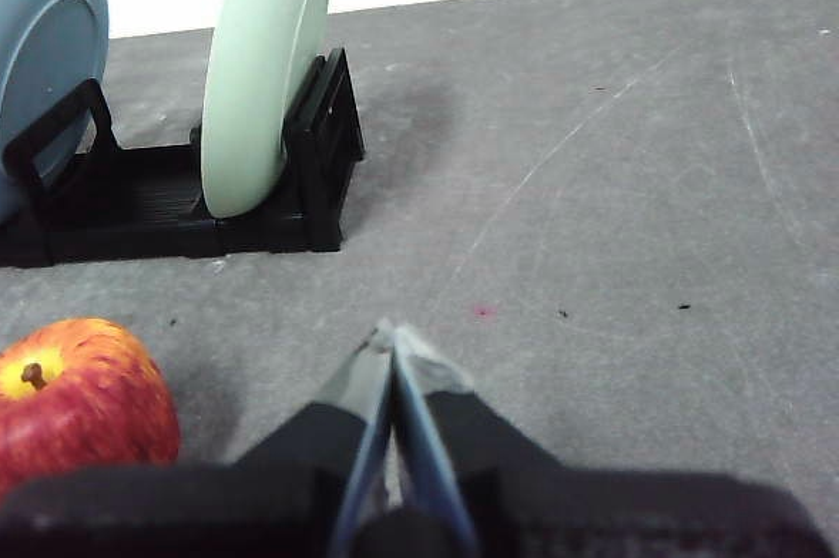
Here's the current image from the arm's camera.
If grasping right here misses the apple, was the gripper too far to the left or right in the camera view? Right
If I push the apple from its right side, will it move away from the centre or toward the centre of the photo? Away from the centre
